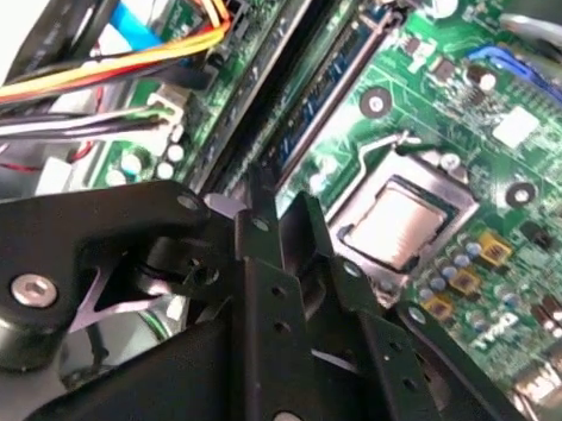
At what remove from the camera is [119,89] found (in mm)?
183

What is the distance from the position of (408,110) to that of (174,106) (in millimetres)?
87

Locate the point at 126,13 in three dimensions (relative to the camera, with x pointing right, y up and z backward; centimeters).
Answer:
(-4.2, 5.4, -12.7)

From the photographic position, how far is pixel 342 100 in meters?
0.177

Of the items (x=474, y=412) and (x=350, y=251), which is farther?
(x=350, y=251)

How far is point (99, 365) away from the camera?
10.15 inches

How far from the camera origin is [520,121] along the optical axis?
0.187 meters

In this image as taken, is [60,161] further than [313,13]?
Yes

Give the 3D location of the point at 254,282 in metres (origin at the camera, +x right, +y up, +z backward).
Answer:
(-0.005, -0.014, -0.093)

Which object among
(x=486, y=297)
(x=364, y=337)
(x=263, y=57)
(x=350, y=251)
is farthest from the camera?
(x=486, y=297)

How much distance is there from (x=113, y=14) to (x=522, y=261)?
7.65 inches

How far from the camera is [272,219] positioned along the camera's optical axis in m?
0.135

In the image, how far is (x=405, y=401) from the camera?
8.2 cm

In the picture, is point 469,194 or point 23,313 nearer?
point 23,313

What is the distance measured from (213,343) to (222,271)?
3.1 centimetres

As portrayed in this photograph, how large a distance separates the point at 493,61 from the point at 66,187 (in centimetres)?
17.1

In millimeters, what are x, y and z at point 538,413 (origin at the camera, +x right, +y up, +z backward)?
(134, -106, -250)

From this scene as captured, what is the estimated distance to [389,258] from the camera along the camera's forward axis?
209mm

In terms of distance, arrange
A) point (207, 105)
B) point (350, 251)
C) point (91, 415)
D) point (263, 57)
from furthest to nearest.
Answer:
point (350, 251), point (207, 105), point (263, 57), point (91, 415)

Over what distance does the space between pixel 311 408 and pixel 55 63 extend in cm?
10.7

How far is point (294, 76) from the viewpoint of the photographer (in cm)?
17.2

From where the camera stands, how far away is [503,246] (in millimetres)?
206

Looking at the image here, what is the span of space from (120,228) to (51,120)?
2.20 inches
